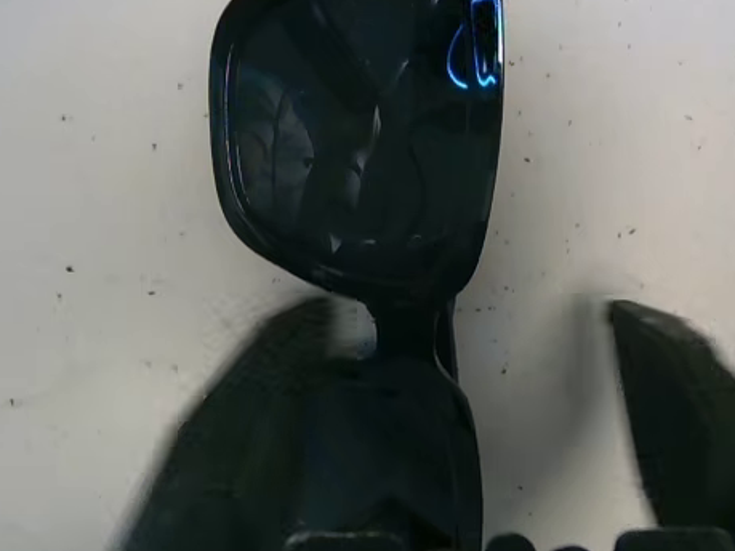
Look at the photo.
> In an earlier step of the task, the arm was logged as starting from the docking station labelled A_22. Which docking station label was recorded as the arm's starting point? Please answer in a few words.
Docking station A_22.
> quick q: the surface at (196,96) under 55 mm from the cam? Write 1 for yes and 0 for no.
0
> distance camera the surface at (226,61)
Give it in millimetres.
109
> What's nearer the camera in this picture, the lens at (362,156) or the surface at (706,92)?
lens at (362,156)
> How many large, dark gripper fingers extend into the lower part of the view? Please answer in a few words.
Two gripper fingers.
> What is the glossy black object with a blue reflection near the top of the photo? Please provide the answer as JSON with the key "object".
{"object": "sunglasses"}
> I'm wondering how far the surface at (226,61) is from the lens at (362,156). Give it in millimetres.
29
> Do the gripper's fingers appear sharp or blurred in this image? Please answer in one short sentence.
The gripper's fingers appear blurred.
